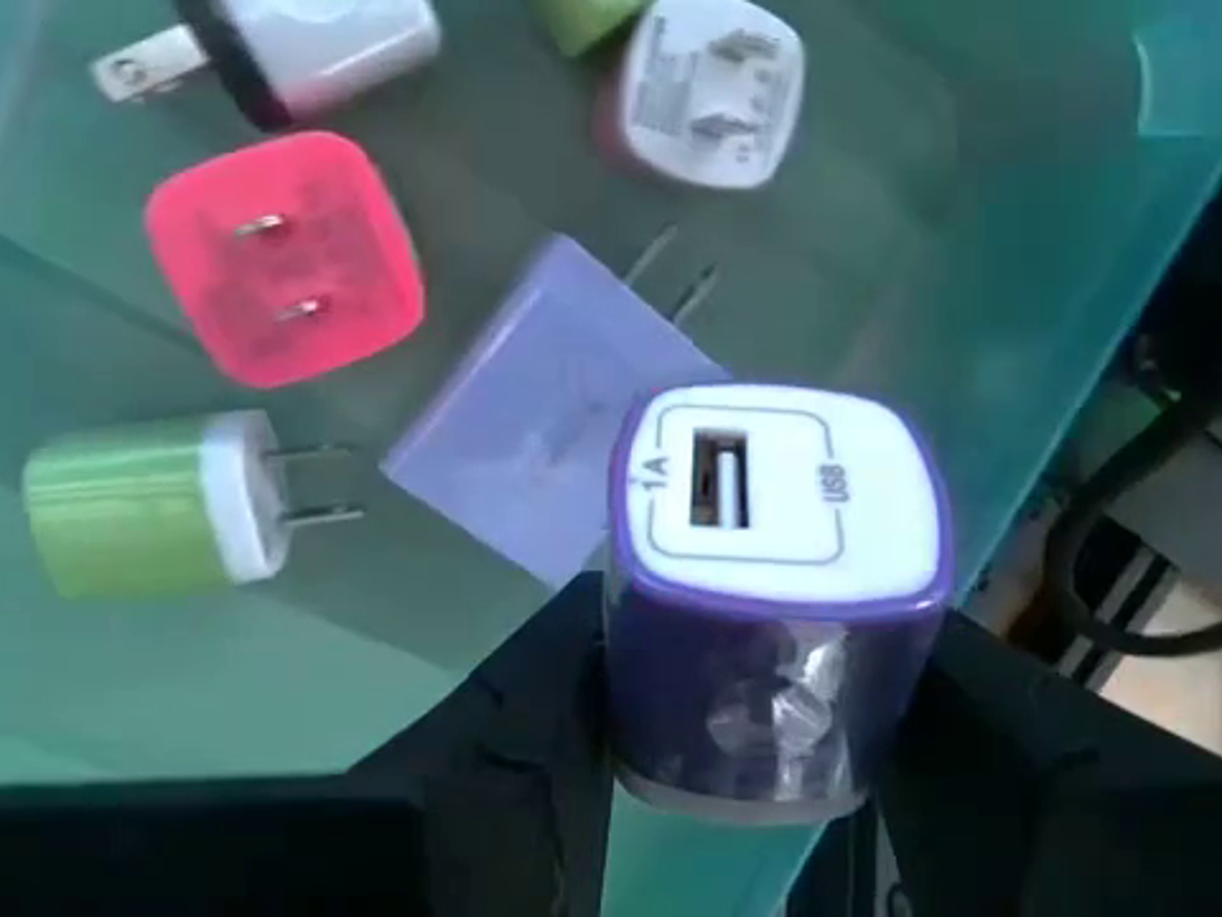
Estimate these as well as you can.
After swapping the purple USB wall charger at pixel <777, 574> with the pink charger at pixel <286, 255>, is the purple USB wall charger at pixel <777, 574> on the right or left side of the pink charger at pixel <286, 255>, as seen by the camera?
left
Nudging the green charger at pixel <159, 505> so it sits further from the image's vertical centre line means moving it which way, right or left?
left
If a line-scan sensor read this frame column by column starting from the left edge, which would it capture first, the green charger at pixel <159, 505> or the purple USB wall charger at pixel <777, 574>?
the green charger
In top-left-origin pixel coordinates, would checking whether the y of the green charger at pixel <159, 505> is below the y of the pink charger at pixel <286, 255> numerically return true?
no
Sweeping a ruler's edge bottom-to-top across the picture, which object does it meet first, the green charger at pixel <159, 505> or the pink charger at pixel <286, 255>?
the green charger
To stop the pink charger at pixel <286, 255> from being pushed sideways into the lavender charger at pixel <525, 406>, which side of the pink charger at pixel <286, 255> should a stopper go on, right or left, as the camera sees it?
right
